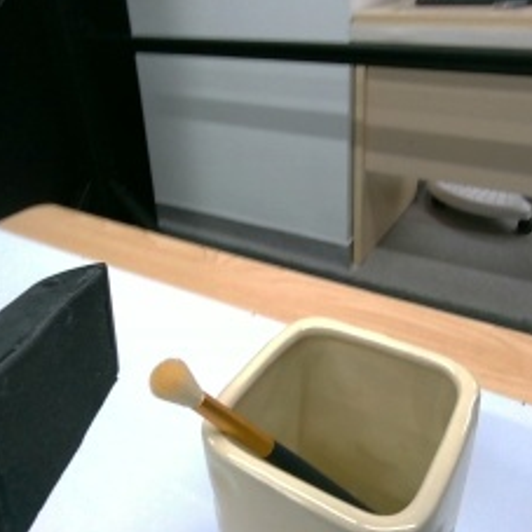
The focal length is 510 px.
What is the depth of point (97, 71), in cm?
146.2
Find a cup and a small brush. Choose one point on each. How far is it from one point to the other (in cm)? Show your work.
Cup: at (350, 465), depth ≈ 23.9 cm
Small brush: at (233, 423), depth ≈ 16.5 cm
Offset in the image plane ≈ 6.4 cm
Depth offset = 23.9 - 16.5 = 7.4 cm
Straight-line distance = √(offset in the image plane² + depth offset²) = √(6.4² + 7.4²) = 9.8 cm
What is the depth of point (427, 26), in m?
1.172
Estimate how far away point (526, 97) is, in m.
1.174
